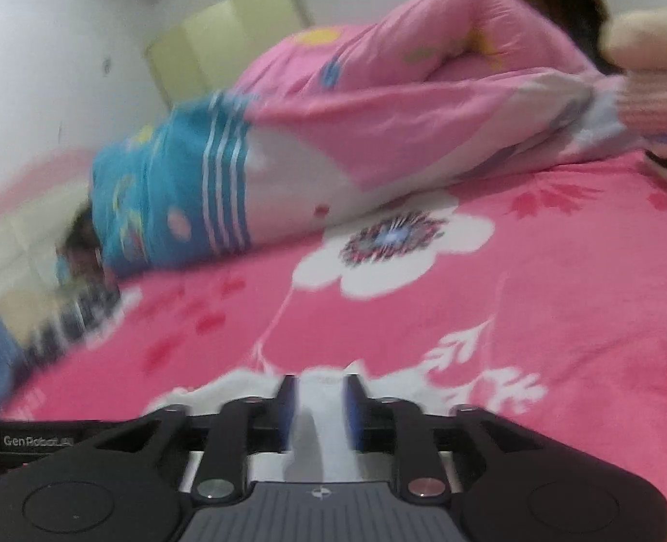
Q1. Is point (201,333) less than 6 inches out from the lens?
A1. No.

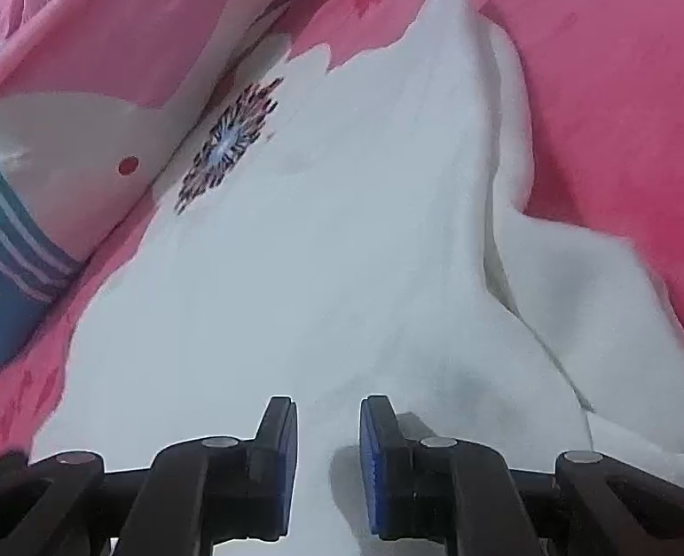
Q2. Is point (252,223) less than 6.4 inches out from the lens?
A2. No.

